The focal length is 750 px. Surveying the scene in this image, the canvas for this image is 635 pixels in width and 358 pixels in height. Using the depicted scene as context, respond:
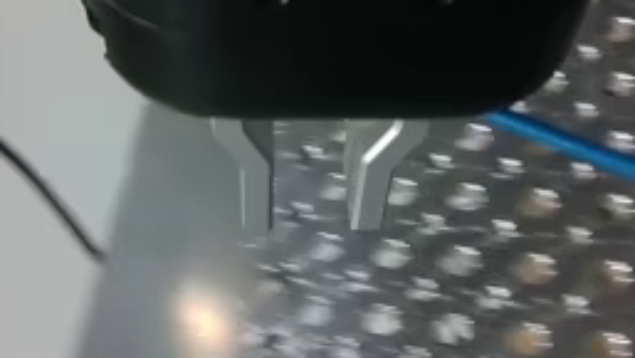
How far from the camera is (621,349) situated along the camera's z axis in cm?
21.0

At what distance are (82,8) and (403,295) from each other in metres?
0.164

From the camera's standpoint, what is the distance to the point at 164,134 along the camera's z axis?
0.839 feet

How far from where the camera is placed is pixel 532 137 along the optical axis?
236 millimetres

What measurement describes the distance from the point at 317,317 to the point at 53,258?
91 millimetres

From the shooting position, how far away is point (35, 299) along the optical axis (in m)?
0.240

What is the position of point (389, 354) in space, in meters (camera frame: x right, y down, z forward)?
(0.020, 0.050, 0.218)

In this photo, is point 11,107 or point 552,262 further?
point 11,107

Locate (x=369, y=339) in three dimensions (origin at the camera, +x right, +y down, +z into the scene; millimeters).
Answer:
(15, 47, 220)

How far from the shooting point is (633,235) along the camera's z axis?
8.72 inches

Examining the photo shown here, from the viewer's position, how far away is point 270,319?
22.6 centimetres

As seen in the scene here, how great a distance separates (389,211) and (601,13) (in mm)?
94

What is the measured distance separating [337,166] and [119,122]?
80 millimetres

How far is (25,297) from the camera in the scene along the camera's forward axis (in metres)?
0.240

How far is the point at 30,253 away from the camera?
0.807ft

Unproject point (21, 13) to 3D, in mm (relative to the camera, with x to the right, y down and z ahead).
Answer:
(-116, -65, 287)

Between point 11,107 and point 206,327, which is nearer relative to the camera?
point 206,327

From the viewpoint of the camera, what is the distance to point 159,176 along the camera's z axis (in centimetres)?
25.0

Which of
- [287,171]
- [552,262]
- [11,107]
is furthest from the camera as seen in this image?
[11,107]

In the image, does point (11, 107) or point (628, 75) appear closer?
point (628, 75)

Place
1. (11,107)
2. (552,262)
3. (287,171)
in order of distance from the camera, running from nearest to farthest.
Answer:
(552,262) < (287,171) < (11,107)

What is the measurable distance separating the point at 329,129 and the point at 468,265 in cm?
6.2
